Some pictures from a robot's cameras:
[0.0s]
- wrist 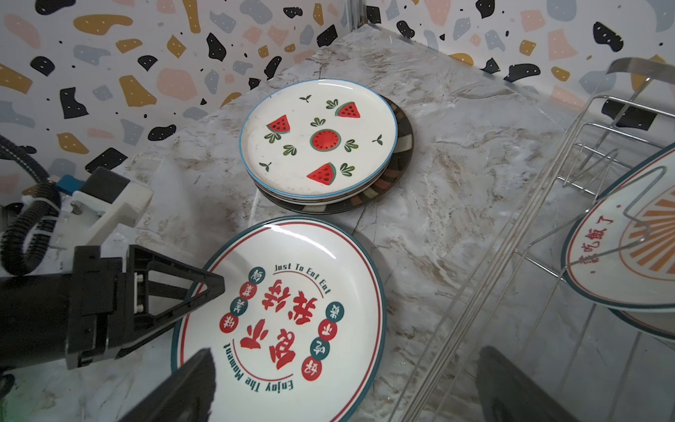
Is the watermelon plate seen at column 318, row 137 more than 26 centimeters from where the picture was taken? yes
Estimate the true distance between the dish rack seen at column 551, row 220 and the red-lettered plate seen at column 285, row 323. 30.5 centimeters
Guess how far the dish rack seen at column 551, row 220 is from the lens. 29.0 centimeters
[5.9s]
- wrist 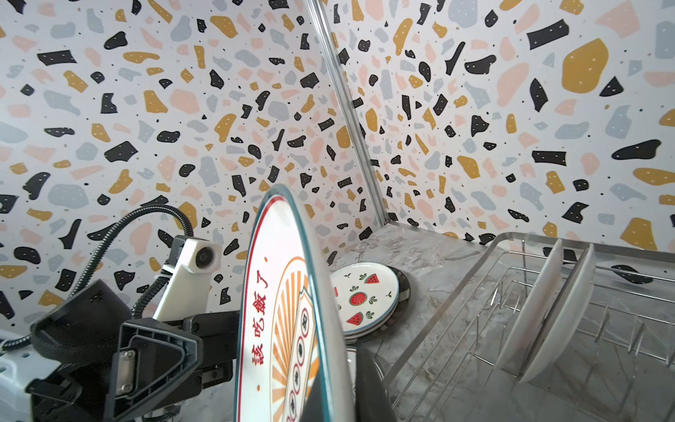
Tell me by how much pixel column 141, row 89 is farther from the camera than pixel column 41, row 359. 36.3 centimeters
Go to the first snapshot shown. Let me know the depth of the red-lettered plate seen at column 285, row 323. 26.6 centimeters
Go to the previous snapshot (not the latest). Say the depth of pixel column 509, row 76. 44.7 centimeters
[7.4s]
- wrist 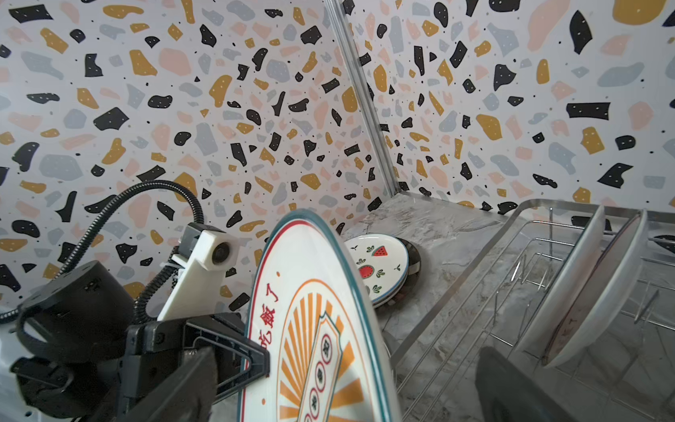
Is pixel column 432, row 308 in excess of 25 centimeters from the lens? yes
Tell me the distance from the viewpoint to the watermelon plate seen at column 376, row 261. 57.5 centimeters
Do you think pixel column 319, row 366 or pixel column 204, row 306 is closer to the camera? pixel column 319, row 366
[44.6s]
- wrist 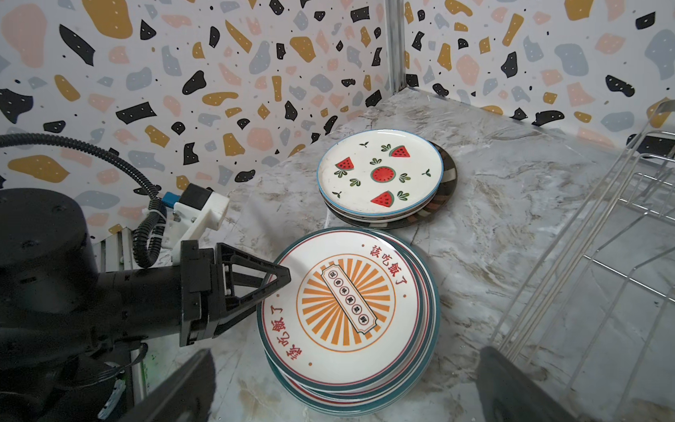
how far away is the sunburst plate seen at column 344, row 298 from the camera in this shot 31.5 centimeters
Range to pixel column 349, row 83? 68.5 centimeters
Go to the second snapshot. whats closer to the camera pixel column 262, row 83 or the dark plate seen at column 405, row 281 the dark plate seen at column 405, row 281
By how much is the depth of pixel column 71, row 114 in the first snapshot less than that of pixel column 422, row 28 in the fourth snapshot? 19.3 centimeters
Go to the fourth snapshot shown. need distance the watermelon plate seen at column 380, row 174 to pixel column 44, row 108 52.2 centimeters
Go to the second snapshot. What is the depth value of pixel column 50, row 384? 26.6 centimeters
